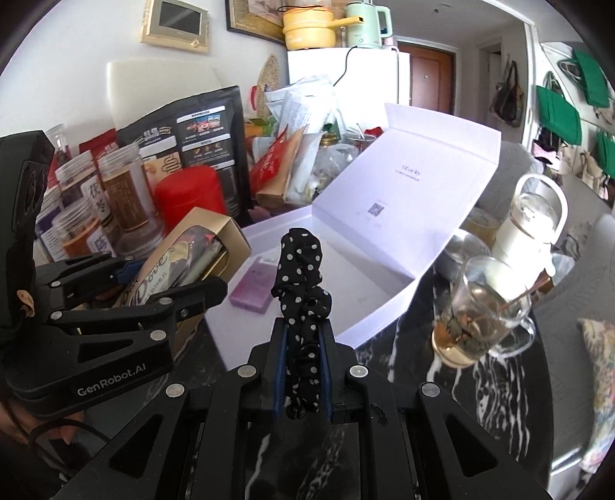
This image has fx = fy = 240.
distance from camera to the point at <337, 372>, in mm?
80 mm

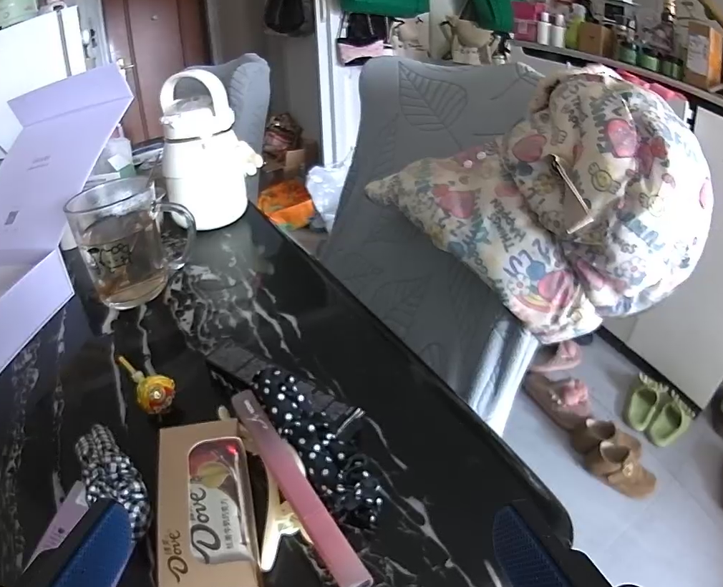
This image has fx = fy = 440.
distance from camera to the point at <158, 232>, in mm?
381 mm

